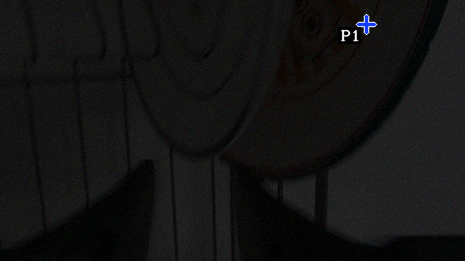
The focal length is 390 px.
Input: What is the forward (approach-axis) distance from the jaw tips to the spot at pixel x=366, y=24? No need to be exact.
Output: 3 centimeters more.
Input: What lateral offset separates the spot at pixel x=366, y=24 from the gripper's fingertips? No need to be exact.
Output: 6 centimeters to the right, more or less.
